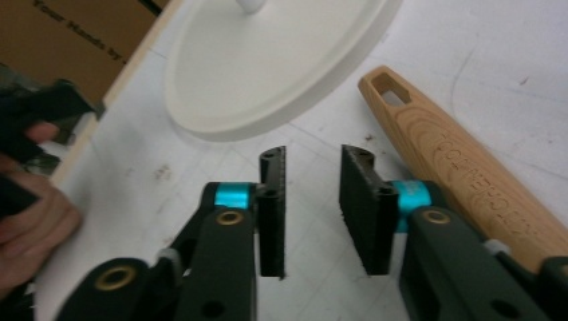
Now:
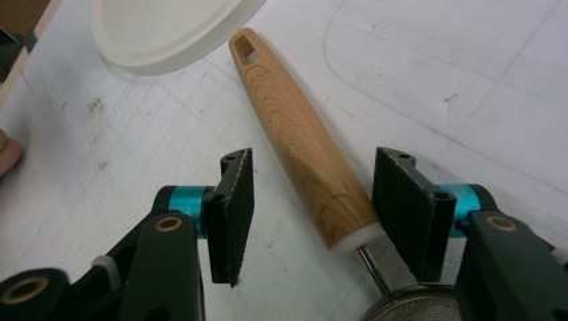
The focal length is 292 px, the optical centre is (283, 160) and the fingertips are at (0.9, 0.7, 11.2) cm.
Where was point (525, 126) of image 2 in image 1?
out of view
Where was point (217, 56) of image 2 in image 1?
[307, 121]
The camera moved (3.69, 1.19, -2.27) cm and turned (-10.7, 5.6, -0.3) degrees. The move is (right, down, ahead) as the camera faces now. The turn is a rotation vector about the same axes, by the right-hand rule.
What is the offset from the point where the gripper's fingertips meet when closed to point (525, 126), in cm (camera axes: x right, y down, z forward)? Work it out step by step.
Match in image 1: out of view, so can't triangulate
Depth ≈ 9.4 cm
Right of the camera = (x - centre x) × depth / focal length = (525 - 283) × 9.4 / 292 = 7.8 cm
Down from the camera = (y - centre y) × depth / focal length = (126 - 160) × 9.4 / 292 = -1.1 cm
Offset = (right, down, depth) - fingertips = (7.8, -1.1, 9.4) - (0.9, 0.7, 11.2) = (6.9, -1.8, -1.8) cm
Between the fingers? no
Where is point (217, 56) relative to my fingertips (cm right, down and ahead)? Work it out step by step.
Match in image 1: (307, 121)
Lens distortion: small
Without the rotation = (307, 121) rotated by (10.7, -5.6, 0.3) degrees = (279, 64)
Shift in x = 279 - 217 = 62 px
Pixels from centre = 279 - 283 = -4 px
Depth = (focal length × move right - pixels from centre × move ahead) / shift = (292 × 3.69 - (-4) × (-2.27)) / 62 = (1077.48 - 9.08) / 62 = 1068.4 / 62 = 17.2 cm
Right of the camera = (x - centre x) × depth / focal length = (217 - 283) × 17.2 / 292 = -3.9 cm
Down from the camera = (y - centre y) × depth / focal length = (56 - 160) × 17.2 / 292 = -6.1 cm
Offset = (right, down, depth) - fingertips = (-3.9, -6.1, 17.2) - (0.9, 0.7, 11.2) = (-4.8, -6.8, 6.0) cm
Between the fingers? no
